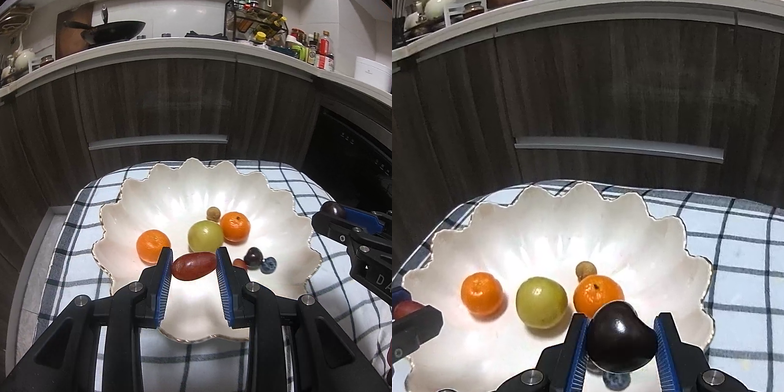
From the camera's point of view, which is nearer: the dark purple rounded fruit near <621, 338> or the surface at <727, 348>? Answer in JSON.
=> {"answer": "dark purple rounded fruit near <621, 338>"}
What's the camera's distance to the surface at <576, 333>? Measure in cm. Answer in JSON.
=> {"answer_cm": 9.6}
Which has the larger distance to the camera, the surface at <468, 208> or the surface at <646, 60>? Answer in JSON.
=> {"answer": "surface at <646, 60>"}
Guess how far the surface at <662, 116> is from the lens. Measure in cm. Answer in JSON.
=> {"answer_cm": 66.6}
Depth to the surface at <431, 187>, please. Measure in cm. Answer in JSON.
=> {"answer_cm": 99.7}
